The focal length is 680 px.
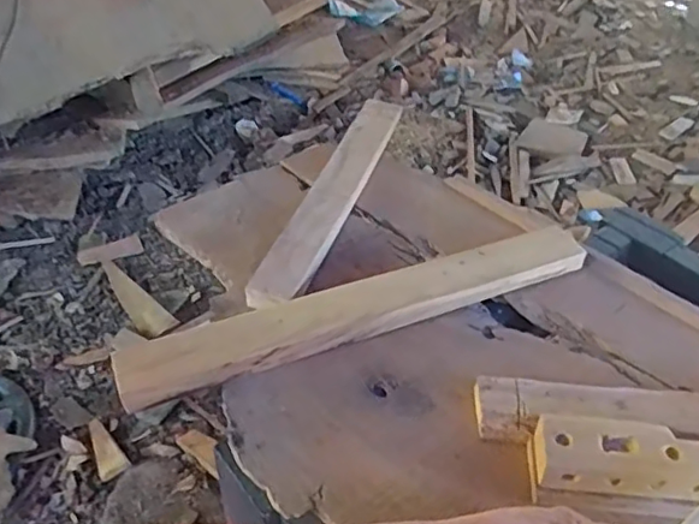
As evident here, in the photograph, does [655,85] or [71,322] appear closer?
[71,322]

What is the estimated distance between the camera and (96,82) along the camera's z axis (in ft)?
6.643

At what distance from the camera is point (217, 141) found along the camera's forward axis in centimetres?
235.2

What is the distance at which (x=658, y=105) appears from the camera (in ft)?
8.309

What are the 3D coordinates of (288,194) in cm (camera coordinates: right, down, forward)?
(-7.0, -7.7, 77.3)

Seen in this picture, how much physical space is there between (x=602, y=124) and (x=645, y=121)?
0.150m

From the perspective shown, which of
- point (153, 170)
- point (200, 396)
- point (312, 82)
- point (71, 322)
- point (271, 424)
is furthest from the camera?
point (312, 82)

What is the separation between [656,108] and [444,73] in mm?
802

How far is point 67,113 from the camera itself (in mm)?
2080

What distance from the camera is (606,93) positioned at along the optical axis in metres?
2.632

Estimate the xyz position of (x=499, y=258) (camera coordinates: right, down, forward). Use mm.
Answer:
(145, -3, 652)

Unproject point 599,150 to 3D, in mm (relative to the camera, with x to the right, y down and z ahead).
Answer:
(840, -374, 2277)

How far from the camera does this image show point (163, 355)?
22.04 inches

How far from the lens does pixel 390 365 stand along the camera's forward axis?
22.78 inches

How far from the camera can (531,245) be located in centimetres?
66.4

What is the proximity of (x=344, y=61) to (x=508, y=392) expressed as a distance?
7.787 ft

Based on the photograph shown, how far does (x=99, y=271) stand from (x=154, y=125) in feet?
1.991

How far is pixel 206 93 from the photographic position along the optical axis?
2.250 meters

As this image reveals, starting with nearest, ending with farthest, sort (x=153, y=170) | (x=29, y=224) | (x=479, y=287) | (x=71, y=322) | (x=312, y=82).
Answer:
(x=479, y=287) → (x=71, y=322) → (x=29, y=224) → (x=153, y=170) → (x=312, y=82)

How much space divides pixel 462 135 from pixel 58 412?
5.069 ft

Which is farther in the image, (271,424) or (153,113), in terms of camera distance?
(153,113)

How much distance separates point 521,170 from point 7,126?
1.536 m

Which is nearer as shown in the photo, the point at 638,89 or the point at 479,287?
the point at 479,287
